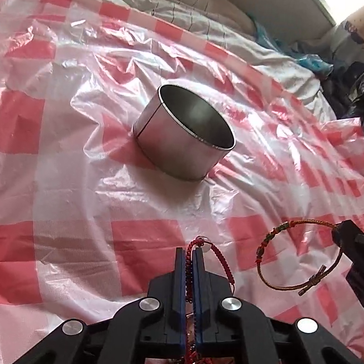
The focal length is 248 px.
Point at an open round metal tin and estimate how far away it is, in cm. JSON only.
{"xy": [182, 137], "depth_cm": 21.2}
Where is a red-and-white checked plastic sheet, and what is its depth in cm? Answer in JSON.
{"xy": [6, 125], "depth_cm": 14.7}
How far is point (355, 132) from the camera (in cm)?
71.1
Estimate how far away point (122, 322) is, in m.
0.069
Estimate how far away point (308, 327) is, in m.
0.061
